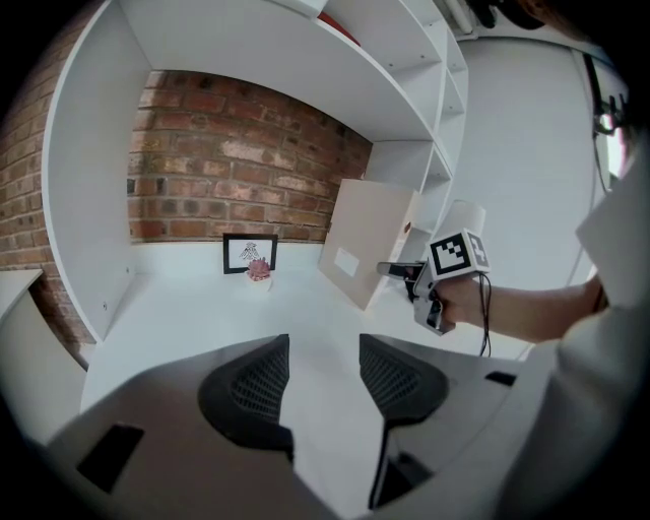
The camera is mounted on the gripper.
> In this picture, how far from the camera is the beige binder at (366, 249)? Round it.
That's 41 cm.
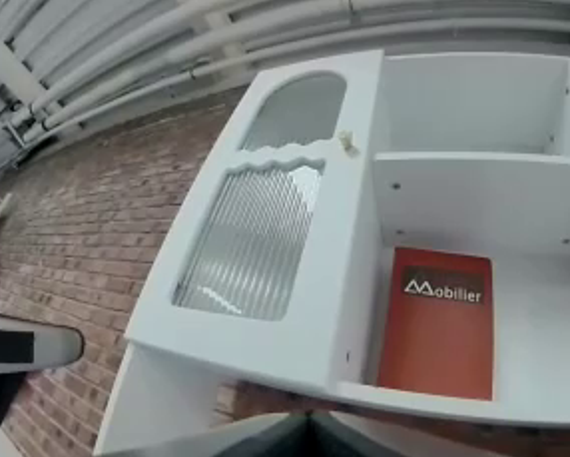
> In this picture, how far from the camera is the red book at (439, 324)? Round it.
That's 41 cm.
